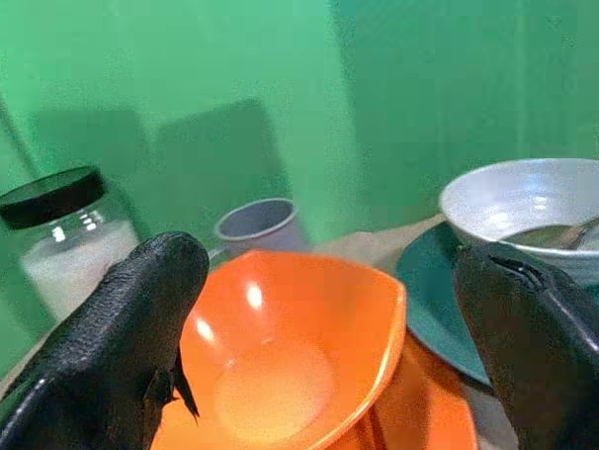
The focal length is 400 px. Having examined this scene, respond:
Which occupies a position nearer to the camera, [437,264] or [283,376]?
[283,376]

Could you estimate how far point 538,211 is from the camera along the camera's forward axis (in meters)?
0.341

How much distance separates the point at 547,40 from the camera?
0.358 metres

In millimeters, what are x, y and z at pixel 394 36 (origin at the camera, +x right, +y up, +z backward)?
(87, 171, -362)

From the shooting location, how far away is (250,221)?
0.403 meters

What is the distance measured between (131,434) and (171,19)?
1.240 feet

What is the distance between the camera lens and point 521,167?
357 mm

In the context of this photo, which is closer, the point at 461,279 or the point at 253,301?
the point at 461,279

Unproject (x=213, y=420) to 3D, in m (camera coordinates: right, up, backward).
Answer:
(-0.054, -0.123, -0.251)

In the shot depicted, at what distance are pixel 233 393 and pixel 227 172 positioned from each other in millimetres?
224

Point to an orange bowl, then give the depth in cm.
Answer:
(282, 350), 30.0 cm

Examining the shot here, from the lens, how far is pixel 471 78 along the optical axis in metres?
0.374

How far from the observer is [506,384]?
0.264 ft

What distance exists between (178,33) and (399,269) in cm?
29.0

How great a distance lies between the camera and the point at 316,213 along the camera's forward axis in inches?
17.15

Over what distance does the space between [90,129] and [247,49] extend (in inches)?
7.02

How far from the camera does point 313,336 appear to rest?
0.979 ft
